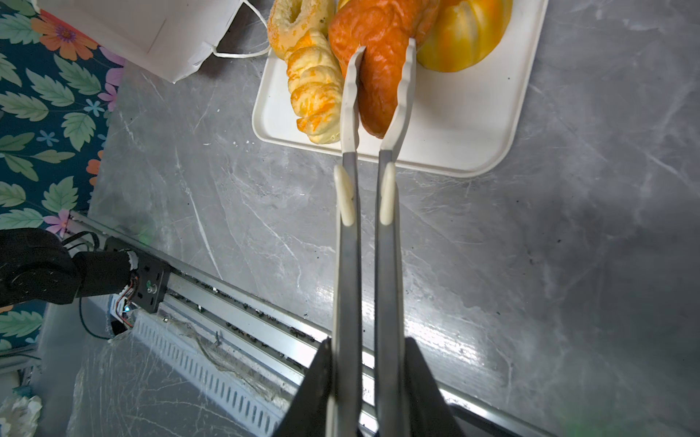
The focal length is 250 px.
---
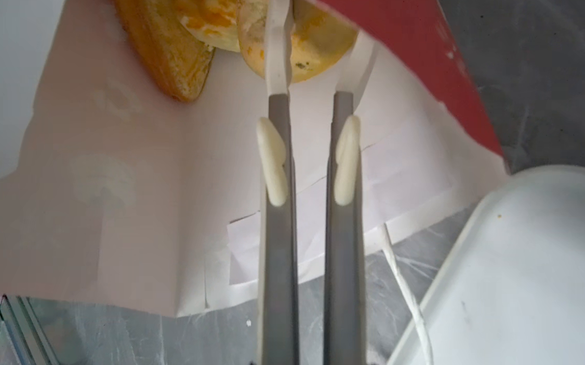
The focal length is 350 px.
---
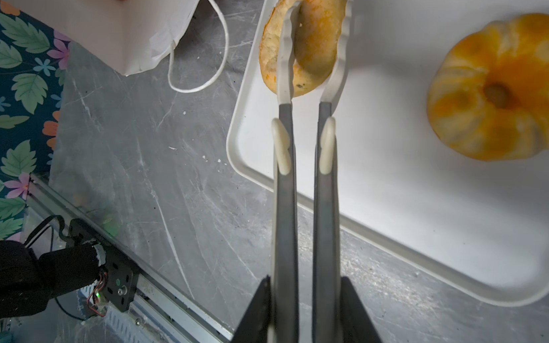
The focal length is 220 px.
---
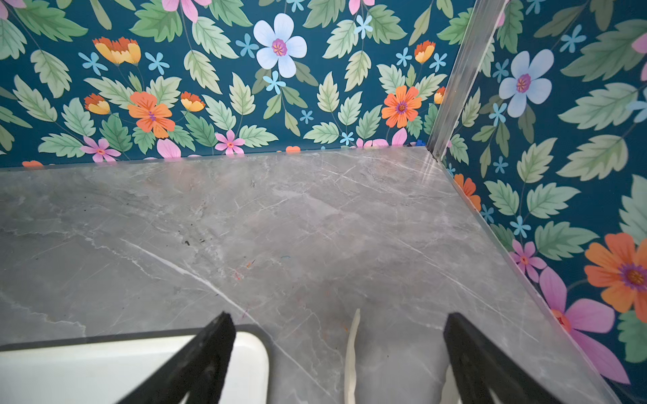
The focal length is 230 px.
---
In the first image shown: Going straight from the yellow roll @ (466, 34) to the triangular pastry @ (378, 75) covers 97 mm.
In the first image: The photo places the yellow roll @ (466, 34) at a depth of 193 mm.
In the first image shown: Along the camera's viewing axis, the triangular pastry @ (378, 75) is 152 mm out.
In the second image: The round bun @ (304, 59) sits 167 mm from the camera.
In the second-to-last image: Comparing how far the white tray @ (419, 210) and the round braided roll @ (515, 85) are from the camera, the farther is the white tray.
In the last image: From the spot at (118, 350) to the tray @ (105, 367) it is 14 mm.
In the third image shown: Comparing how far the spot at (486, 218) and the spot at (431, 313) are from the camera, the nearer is the spot at (486, 218).
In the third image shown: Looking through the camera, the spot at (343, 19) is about 146 mm away.
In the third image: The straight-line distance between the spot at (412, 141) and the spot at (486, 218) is 78 mm.
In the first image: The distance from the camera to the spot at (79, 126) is 560 mm.
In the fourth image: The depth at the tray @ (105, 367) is 223 mm.
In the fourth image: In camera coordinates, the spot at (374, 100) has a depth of 474 mm.
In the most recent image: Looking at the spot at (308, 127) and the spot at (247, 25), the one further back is the spot at (308, 127).
